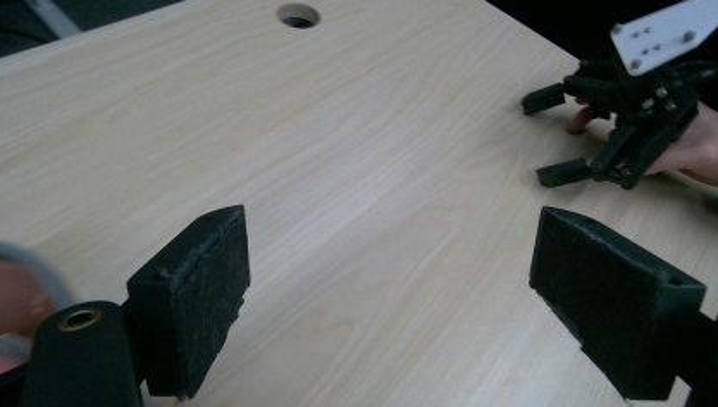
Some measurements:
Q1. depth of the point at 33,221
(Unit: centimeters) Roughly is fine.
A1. approx. 25 centimeters

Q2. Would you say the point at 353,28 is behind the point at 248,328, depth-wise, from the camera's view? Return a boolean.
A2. true

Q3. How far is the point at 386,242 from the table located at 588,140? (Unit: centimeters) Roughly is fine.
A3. approx. 27 centimeters

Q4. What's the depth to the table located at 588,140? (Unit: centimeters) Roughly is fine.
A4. approx. 40 centimeters

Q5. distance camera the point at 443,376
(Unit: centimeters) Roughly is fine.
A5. approx. 24 centimeters

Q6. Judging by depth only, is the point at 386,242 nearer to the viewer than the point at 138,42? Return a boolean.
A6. true

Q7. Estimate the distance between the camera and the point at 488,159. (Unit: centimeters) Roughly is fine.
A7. approx. 36 centimeters

